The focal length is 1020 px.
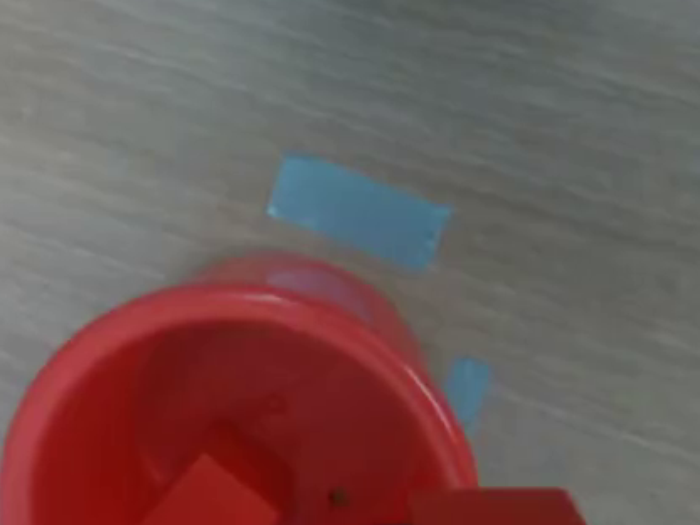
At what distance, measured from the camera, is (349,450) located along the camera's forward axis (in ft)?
0.877

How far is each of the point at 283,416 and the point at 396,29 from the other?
0.103 metres

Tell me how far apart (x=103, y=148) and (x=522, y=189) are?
0.107 meters

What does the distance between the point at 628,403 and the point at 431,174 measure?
3.02 inches

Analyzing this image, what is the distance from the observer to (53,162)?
0.262 meters

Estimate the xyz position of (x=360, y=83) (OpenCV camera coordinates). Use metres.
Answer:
(0.003, -0.044, 0.254)

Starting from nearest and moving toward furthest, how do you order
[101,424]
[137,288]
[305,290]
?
[305,290]
[101,424]
[137,288]

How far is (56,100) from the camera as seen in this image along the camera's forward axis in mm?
259

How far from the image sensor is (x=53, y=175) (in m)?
0.263

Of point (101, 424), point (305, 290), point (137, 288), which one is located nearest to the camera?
point (305, 290)

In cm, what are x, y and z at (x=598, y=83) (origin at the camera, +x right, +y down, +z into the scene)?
(5.9, -4.3, 25.1)

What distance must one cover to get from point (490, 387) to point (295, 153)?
0.257 feet

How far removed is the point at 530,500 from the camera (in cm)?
14.9

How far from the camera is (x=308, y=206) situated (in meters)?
0.261

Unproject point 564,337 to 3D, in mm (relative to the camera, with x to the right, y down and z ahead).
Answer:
(54, 19, 265)

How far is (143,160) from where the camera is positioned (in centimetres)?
26.1

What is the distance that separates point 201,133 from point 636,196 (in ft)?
0.357

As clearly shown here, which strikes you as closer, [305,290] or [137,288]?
[305,290]

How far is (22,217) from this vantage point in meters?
0.266

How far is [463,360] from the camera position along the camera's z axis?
0.878 feet

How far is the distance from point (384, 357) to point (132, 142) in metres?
0.104

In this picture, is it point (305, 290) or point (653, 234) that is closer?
point (305, 290)

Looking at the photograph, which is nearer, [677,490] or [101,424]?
[101,424]
